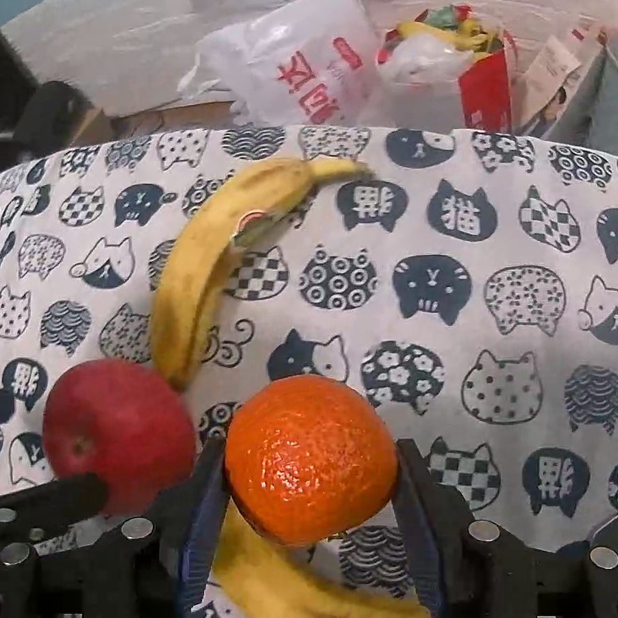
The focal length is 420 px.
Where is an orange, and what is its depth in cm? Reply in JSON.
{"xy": [310, 456], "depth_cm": 9.4}
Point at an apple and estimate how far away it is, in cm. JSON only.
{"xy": [115, 422], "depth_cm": 15.7}
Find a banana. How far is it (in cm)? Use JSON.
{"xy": [271, 187], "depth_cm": 21.1}
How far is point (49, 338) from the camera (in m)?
0.236
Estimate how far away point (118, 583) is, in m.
0.060
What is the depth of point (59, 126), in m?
0.743
